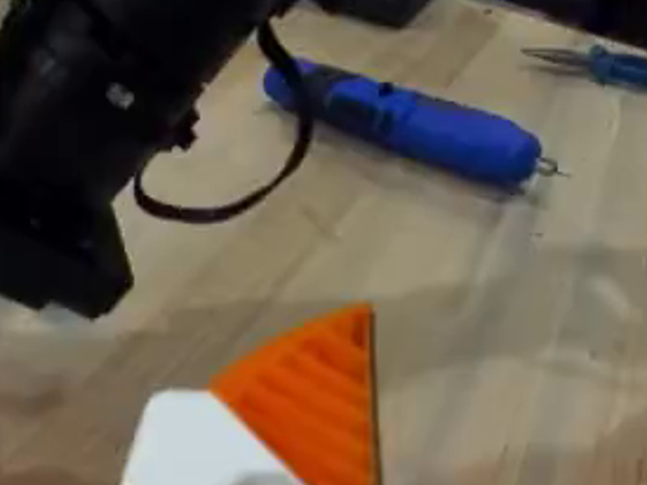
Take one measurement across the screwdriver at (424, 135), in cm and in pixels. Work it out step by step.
Actual size ≈ 4.3 cm
Edge pixels: (418, 159), (435, 100)
Size in pixels = √((435 − 418)² + (159 − 100)²) = 61 px
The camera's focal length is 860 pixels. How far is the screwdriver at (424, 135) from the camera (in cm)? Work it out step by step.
Distance = focal length × actual size ÷ size in pixels = 860 × 4.3 ÷ 61 = 60.6 cm
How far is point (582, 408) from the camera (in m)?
0.424
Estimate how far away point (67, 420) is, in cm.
35.9
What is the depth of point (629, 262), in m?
0.550
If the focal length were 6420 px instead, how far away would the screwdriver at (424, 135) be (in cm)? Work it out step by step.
Distance = focal length × actual size ÷ size in pixels = 6420 × 4.3 ÷ 61 = 452.6 cm
